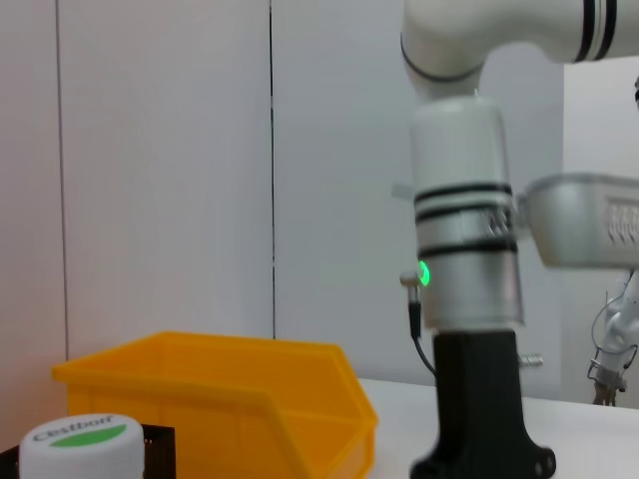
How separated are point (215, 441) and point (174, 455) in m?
0.063

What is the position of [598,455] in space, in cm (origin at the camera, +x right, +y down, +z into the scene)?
(27.1, 20.3, 58.2)

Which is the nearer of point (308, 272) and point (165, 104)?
point (165, 104)

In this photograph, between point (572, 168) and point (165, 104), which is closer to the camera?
point (165, 104)

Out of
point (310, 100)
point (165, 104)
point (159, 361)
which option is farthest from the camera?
point (310, 100)

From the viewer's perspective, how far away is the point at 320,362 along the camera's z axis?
51.8cm

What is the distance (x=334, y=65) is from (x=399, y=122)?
12.7 centimetres

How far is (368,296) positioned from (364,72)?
31.5cm

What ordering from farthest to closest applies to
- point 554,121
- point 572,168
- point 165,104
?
point 572,168, point 554,121, point 165,104

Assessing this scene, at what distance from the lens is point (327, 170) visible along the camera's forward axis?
878 millimetres

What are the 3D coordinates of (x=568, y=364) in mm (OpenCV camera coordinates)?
(949, 456, 2282)

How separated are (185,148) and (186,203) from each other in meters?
0.064

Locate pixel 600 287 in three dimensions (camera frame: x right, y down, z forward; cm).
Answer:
(104.0, 16.5, 222.3)

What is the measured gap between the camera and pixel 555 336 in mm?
780

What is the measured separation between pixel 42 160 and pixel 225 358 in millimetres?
234

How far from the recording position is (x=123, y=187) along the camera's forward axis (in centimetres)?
61.7

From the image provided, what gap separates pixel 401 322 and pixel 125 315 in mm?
389

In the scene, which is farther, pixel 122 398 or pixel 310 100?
pixel 310 100

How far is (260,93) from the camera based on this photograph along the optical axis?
88.1 centimetres

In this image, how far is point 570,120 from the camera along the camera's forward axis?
2229 mm

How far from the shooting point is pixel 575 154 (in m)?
2.230

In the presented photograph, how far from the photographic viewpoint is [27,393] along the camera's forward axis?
1.676 ft

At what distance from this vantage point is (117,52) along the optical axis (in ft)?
1.991
